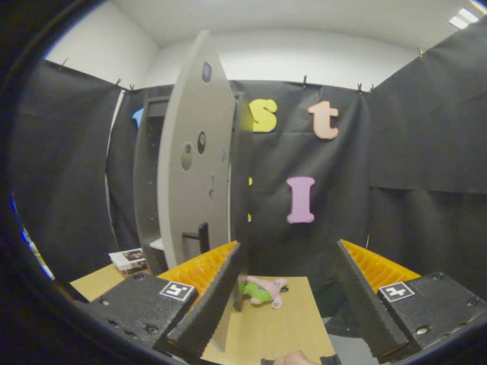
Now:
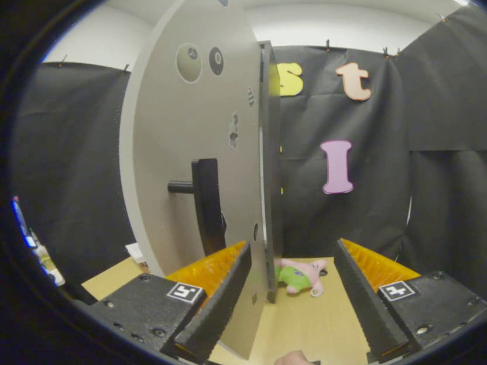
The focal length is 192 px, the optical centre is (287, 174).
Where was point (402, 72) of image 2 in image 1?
[372, 109]
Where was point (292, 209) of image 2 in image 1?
[258, 235]
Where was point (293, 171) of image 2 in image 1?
[260, 202]
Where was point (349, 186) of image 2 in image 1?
[310, 217]
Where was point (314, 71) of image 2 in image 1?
[288, 108]
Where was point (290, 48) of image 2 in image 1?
[269, 83]
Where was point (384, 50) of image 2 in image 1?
[358, 86]
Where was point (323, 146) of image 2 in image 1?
[289, 181]
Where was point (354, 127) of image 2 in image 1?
[319, 164]
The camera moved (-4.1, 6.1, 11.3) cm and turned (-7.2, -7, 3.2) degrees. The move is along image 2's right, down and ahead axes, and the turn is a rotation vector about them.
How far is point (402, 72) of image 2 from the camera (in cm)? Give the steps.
Same point in image 1: (372, 109)
Lens distortion: too large to triangulate
Depth ≈ 78.8 cm
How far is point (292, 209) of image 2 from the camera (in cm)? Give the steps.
Same point in image 1: (258, 235)
Lens distortion: too large to triangulate
Depth ≈ 94.7 cm
